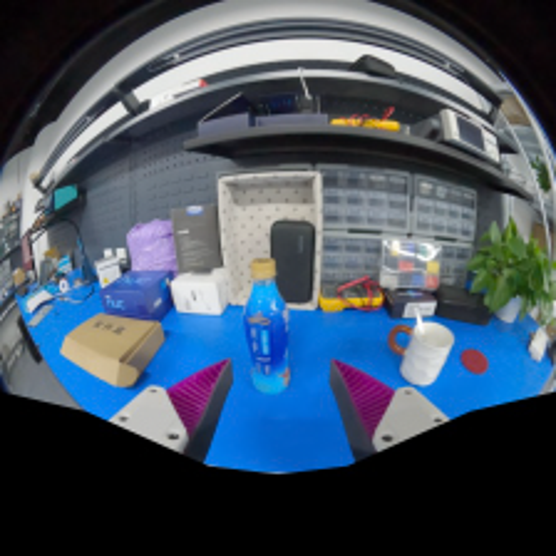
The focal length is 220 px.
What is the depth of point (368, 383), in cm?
10.5
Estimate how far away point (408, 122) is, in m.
0.52
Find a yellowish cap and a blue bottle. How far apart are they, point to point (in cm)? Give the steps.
Yellowish cap: at (261, 269), depth ≈ 25.4 cm
Blue bottle: at (264, 316), depth ≈ 26.0 cm
Difference in the image plane ≈ 5.7 cm
Depth difference = 26.0 − 25.4 = 0.6 cm
Total distance = √(difference in the image plane² + depth difference²) = √(5.7² + 0.6²) = 5.7 cm
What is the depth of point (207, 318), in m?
0.54
